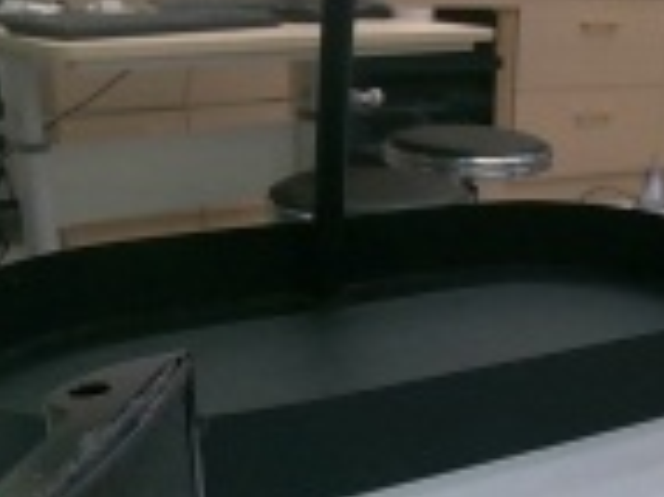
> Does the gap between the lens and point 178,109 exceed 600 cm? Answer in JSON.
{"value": false}
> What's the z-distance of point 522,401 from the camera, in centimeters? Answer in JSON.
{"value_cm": 28.0}
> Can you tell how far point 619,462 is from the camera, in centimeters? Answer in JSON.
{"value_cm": 28.2}
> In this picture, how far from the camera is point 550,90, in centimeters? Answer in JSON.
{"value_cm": 236.0}
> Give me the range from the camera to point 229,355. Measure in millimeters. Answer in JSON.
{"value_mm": 363}
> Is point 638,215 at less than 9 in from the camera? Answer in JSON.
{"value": false}
